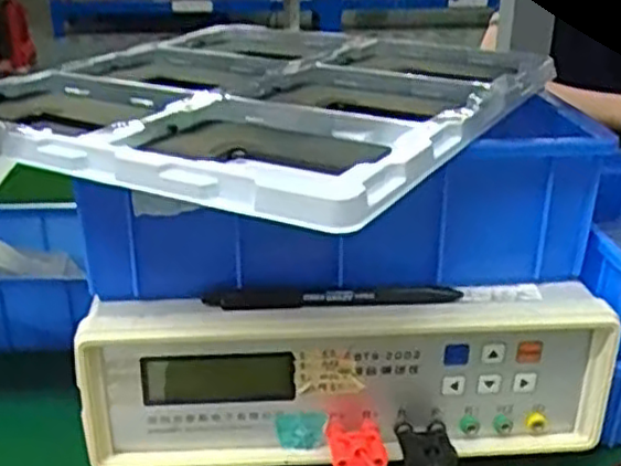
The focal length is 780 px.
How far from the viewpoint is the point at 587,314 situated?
0.422m

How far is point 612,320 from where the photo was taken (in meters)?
0.417

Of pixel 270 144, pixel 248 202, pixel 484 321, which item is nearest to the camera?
pixel 248 202

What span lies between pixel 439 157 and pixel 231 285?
13.5cm

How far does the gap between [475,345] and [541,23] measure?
42.7 centimetres

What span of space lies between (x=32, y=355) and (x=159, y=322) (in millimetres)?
241

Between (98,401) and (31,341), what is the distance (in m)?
0.199

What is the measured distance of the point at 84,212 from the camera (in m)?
0.401

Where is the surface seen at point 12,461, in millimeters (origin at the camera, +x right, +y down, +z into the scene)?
(-181, 139, 464)

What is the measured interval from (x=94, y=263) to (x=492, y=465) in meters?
0.254

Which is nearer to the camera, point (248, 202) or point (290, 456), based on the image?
point (248, 202)

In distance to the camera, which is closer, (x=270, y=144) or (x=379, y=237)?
(x=270, y=144)

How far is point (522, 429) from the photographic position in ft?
1.470

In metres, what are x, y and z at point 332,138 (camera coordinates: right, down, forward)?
(0.011, -0.047, 0.390)

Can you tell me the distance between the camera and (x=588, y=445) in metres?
0.451

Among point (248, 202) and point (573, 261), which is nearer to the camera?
point (248, 202)

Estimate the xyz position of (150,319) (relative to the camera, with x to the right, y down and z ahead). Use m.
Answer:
(-0.085, 0.046, 0.407)

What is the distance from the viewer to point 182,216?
1.373 feet

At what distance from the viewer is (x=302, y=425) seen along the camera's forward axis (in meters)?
0.438

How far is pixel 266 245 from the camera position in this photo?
417mm

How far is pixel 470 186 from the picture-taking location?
41.8 centimetres

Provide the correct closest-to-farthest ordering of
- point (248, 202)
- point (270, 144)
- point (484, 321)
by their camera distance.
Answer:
1. point (248, 202)
2. point (270, 144)
3. point (484, 321)

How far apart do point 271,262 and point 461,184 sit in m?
0.109
